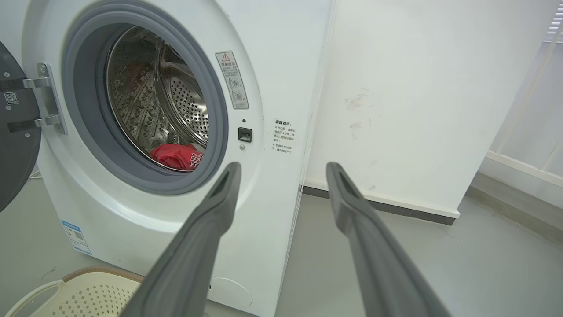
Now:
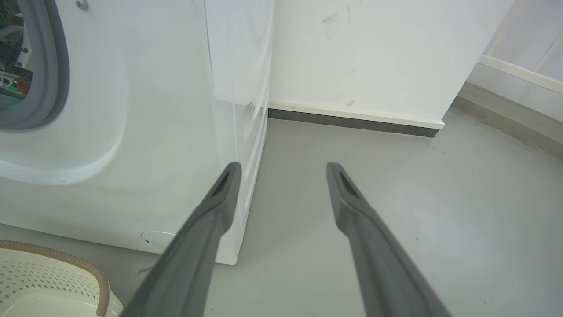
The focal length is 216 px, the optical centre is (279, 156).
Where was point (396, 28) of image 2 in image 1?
[408, 135]
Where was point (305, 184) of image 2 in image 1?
[333, 257]
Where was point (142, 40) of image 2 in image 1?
[272, 167]
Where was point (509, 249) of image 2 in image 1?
out of view
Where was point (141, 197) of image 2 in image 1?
[227, 248]
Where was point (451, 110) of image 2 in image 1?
[469, 200]
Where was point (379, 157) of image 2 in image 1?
[399, 239]
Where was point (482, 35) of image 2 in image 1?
[481, 143]
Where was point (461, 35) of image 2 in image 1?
[463, 142]
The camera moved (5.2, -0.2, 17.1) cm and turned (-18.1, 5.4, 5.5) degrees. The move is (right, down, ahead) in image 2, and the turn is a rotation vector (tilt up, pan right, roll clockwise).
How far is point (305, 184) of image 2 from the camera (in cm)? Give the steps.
Same point in image 1: (333, 257)
Lens distortion: small
With the camera's turn undone = (333, 257) rotated by (18.1, -5.4, -5.5) degrees = (313, 177)
Parallax in x = 313 - 305 = 8 px, too small to triangulate
Depth ≈ 65.1 cm
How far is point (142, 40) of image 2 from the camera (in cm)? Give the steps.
Same point in image 1: (272, 167)
Lens distortion: small
With the camera's turn undone = (272, 167) rotated by (18.1, -5.4, -5.5) degrees = (249, 99)
Parallax in x = 249 - 142 = 107 px
Pixels from centre = 249 - 279 = -30 px
Depth = (focal length * move right - pixels from centre * move ahead) / parallax = (216 * 5.2 - (-30) * 17.1) / 107 = (1123.2 - (-513)) / 107 = 1636.2 / 107 = 15.3 cm
